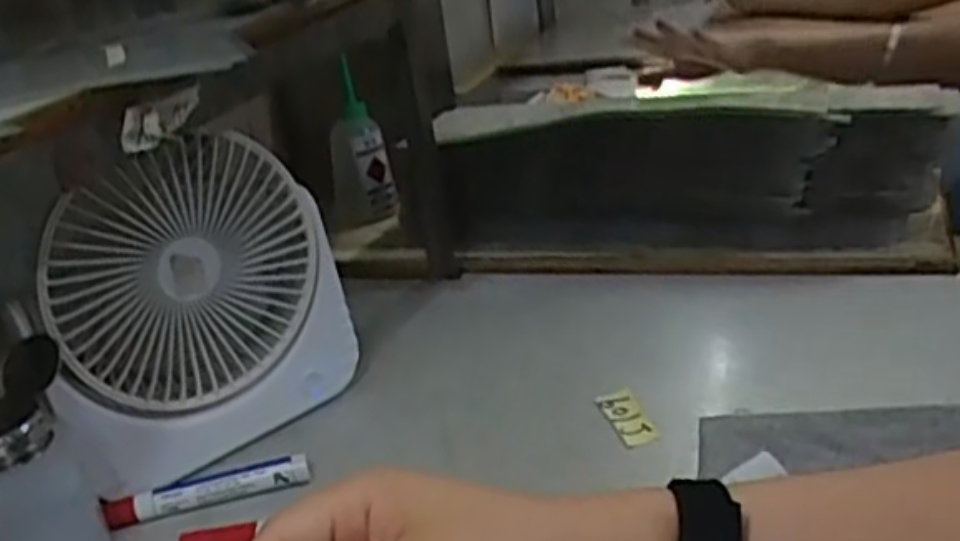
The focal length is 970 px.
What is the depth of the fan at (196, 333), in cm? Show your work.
Opposite edges: (48, 394), (332, 254)
Physical size ~ 18.2 cm
Apparent size = sqrt((332 - 48)**2 + (394 - 254)**2) = 317 px
Distance = focal length * physical size / apparent size = 970 * 18.2 / 317 = 55.7 cm
